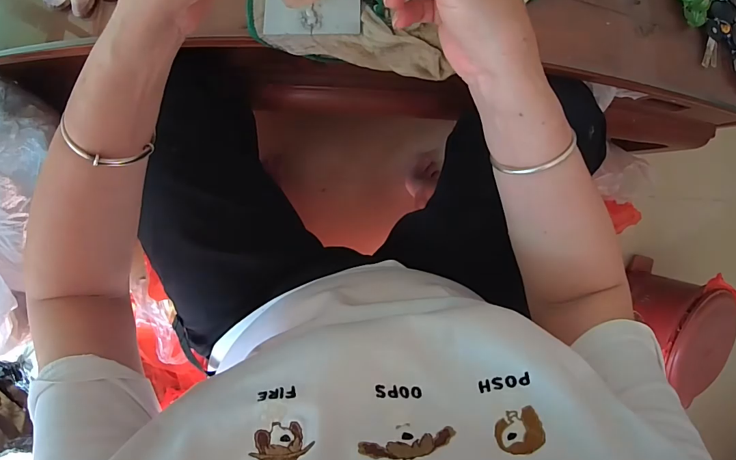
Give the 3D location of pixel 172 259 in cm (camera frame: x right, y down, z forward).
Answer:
(-19.6, 3.3, 38.9)

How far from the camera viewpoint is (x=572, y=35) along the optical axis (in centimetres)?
33.7

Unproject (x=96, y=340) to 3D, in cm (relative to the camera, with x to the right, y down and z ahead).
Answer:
(-17.7, 7.7, 22.7)

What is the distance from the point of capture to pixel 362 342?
0.232m

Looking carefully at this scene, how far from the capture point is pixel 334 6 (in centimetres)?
30.6

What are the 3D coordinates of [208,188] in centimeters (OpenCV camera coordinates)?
(-15.1, -3.7, 37.5)

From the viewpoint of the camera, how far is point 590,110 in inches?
14.62

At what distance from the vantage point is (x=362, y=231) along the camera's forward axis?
2.525ft

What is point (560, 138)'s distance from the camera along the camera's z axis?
237 millimetres

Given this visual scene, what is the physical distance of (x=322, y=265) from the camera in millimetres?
497

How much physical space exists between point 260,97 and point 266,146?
19.7 cm

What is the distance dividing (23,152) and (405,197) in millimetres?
655

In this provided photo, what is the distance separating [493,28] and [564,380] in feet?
0.641

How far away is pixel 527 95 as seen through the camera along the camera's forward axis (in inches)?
8.56

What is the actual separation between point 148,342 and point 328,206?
16.92 inches

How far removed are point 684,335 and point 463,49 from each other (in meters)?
0.730

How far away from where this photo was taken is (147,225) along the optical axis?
0.380 metres
